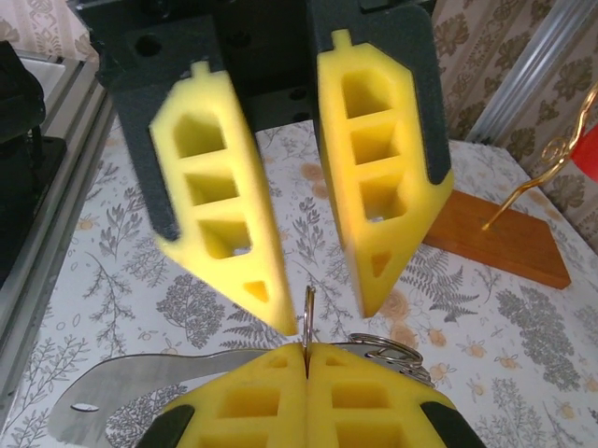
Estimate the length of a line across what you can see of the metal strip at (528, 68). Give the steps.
True size: about 5.5 cm
Edges: (517, 60), (541, 78)
Size in pixels = sqrt((541 - 517)^2 + (78 - 60)^2) = 30 px
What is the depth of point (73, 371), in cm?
27.2
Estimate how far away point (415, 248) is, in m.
0.09
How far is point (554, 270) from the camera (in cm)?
47.0
